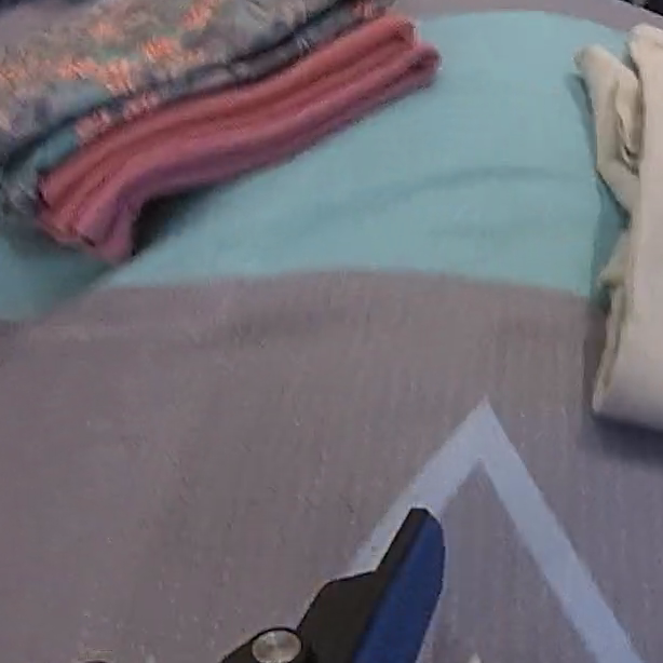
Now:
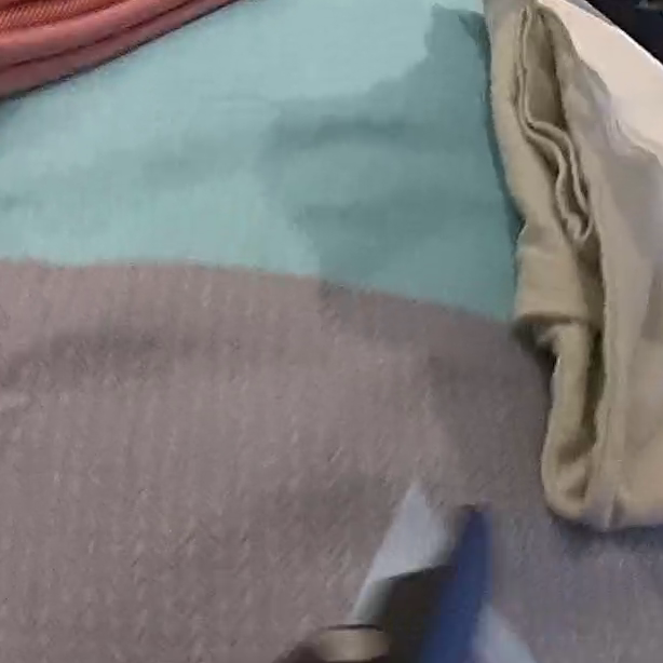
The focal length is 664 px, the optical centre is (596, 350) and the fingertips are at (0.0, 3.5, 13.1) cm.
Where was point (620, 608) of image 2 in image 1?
out of view
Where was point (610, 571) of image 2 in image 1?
out of view
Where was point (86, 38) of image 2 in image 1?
[278, 135]
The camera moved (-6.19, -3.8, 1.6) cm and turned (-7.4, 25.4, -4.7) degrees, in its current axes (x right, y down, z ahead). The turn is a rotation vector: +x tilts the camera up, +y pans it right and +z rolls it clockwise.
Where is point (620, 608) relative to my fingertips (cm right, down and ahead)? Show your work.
In image 1: out of view, so can't triangulate
Depth by eye ≈ 13.8 cm
Right of the camera ≈ 0.5 cm
Down from the camera ≈ 5.7 cm
From the fingertips = (right, down, depth) − fingertips = (0.5, 5.7, 13.8) − (0.0, 3.5, 13.1) = (0.5, 2.2, 0.7) cm
Between the fingers? no
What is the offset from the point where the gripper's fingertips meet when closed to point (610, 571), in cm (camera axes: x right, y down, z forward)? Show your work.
In image 1: out of view, so can't triangulate
Depth by eye ≈ 14.2 cm
Right of the camera ≈ 0.3 cm
Down from the camera ≈ 4.9 cm
From the fingertips = (right, down, depth) − fingertips = (0.3, 4.9, 14.2) − (0.0, 3.5, 13.1) = (0.3, 1.4, 1.1) cm
Between the fingers? maybe
